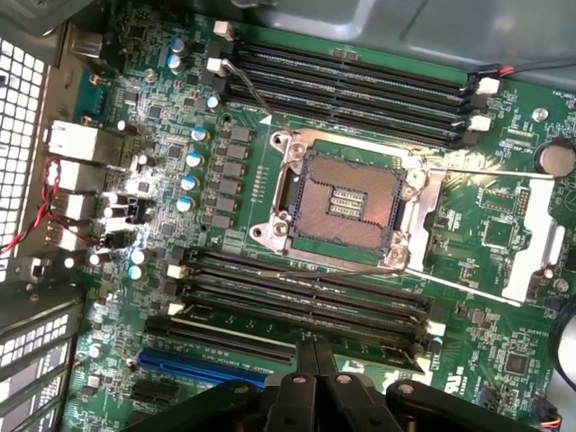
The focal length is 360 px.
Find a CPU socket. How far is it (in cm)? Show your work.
Position in the image: (366, 207)
Opposite edges: (276, 187), (424, 220)
Size in pixels = sqrt((424 - 276)**2 + (220 - 187)**2) = 152 px
Actual size ~ 8.6 cm
Depth = focal length * actual size / size in pixels = 360 * 8.6 / 152 = 20.4 cm
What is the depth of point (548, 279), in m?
0.208
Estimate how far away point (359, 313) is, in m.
0.210
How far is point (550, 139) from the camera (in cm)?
20.5
